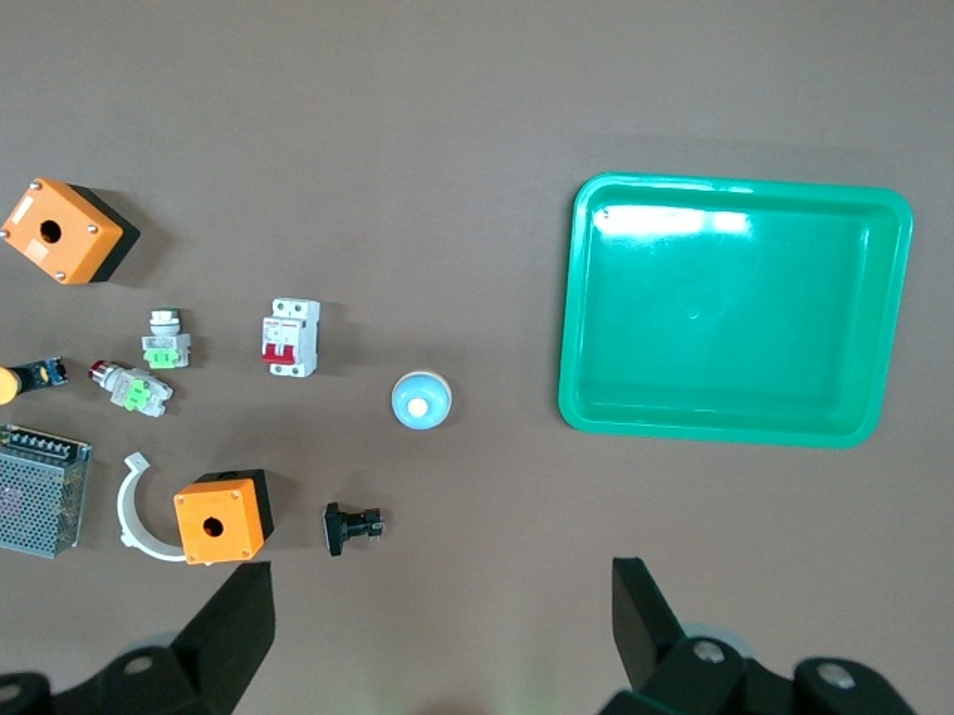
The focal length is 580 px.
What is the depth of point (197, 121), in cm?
59.3
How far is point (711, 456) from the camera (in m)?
0.63
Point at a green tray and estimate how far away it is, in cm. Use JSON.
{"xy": [734, 304], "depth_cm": 60.5}
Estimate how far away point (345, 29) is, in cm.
57.4
